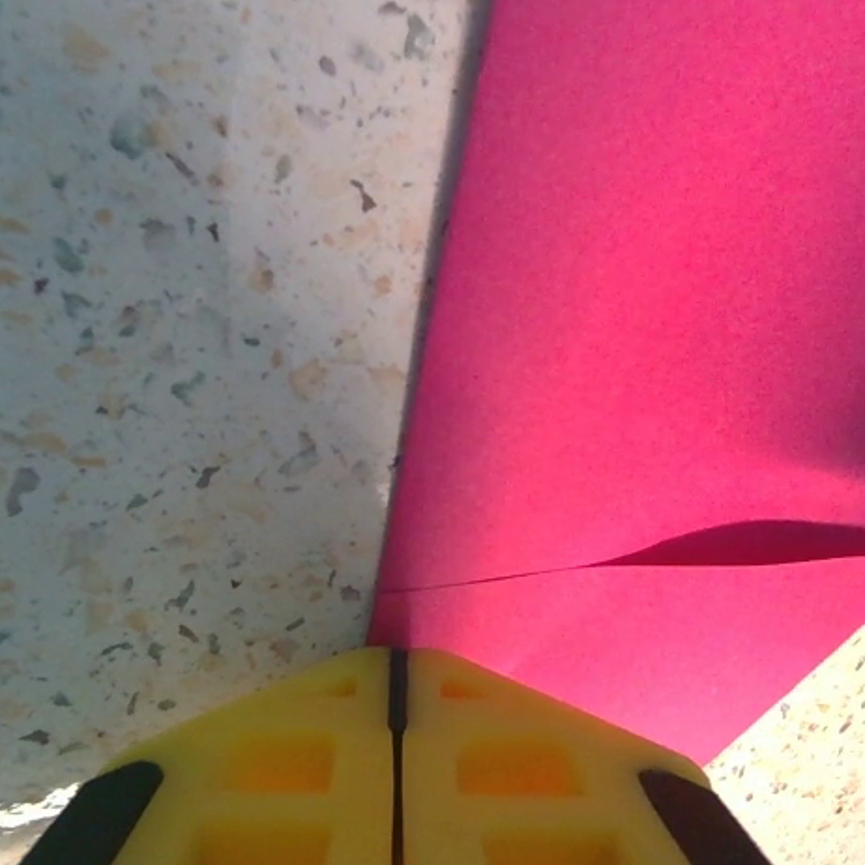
Determine how far the end effector tips are from the paper located at [691, 345].
(A) 1.6 centimeters
(B) 5.8 centimeters
(C) 3.1 centimeters
B
